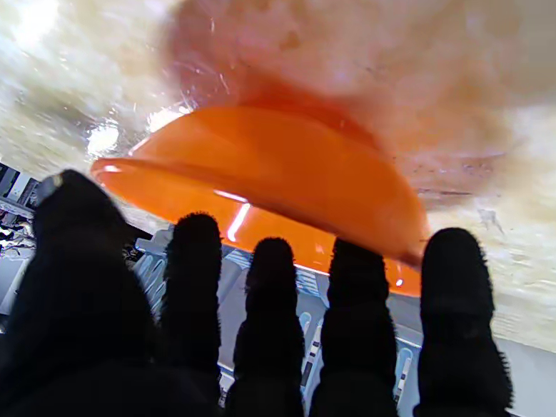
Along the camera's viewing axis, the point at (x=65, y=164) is 0.55 metres out.
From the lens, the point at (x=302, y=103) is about 0.18 metres away.
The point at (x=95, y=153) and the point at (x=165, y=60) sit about 0.27 metres from each other.
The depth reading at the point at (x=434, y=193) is 0.21 metres.
